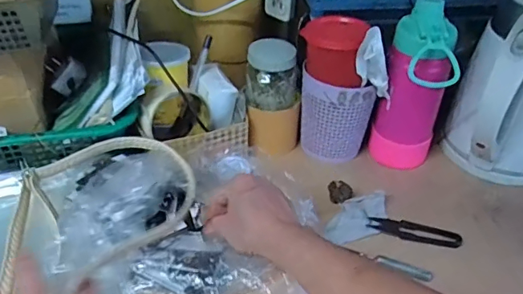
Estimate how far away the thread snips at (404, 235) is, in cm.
53.8
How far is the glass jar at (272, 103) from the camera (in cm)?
62.0
